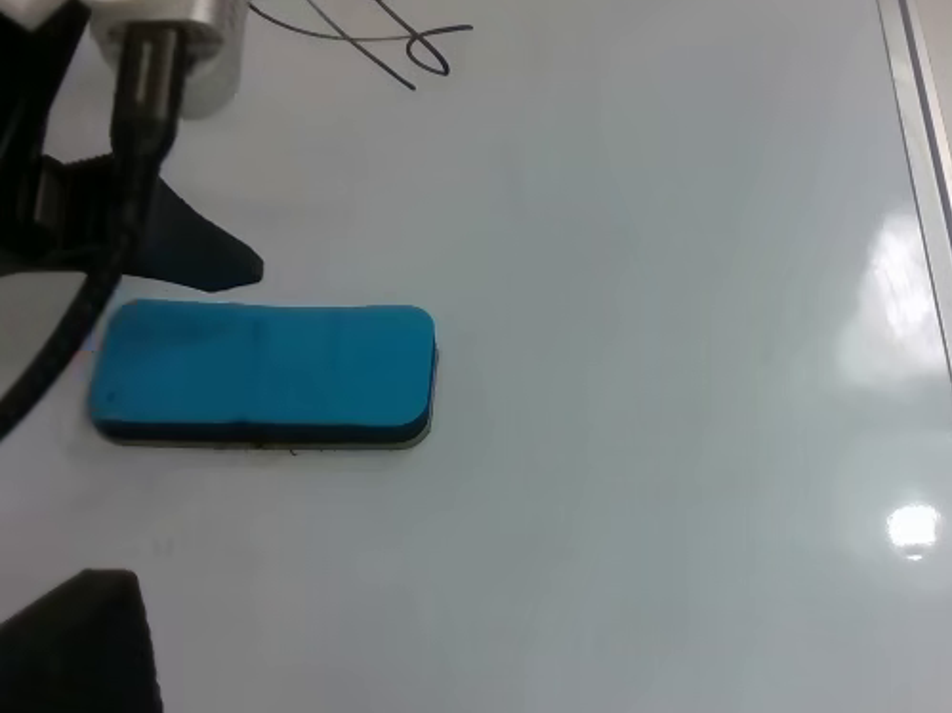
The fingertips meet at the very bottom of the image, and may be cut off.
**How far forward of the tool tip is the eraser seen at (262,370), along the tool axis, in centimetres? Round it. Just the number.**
25

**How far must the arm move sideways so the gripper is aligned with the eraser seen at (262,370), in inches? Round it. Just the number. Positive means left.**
5

